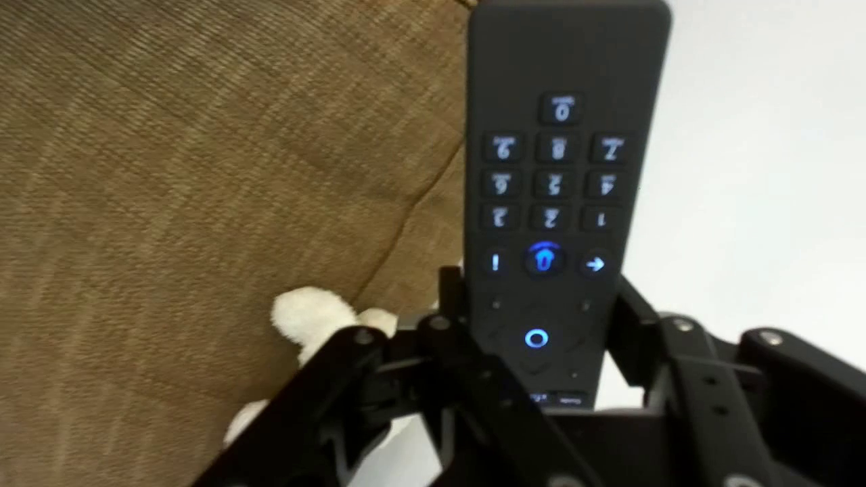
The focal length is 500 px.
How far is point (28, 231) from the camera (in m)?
0.294
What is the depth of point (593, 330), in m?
0.151
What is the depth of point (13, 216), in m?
0.288
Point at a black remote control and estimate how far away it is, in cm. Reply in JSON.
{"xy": [567, 60], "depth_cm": 11.7}
